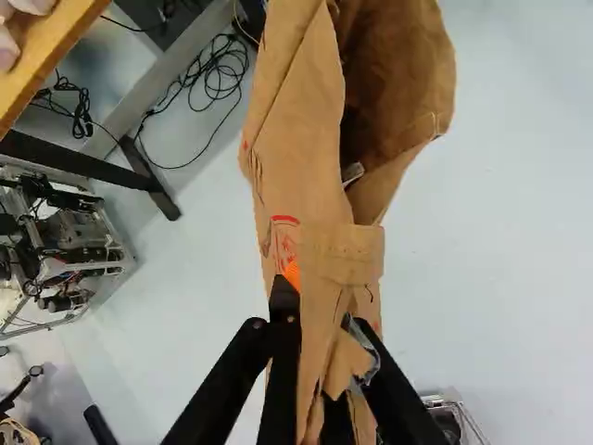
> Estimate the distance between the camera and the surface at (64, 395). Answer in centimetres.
The surface at (64, 395) sits 126.2 cm from the camera.
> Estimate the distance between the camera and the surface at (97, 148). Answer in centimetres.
The surface at (97, 148) sits 119.7 cm from the camera.
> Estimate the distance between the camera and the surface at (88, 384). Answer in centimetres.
The surface at (88, 384) sits 122.1 cm from the camera.
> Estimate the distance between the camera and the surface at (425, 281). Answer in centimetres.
The surface at (425, 281) sits 89.0 cm from the camera.
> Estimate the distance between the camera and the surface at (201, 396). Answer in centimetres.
The surface at (201, 396) sits 9.0 cm from the camera.
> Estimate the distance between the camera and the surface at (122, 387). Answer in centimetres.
The surface at (122, 387) sits 116.8 cm from the camera.
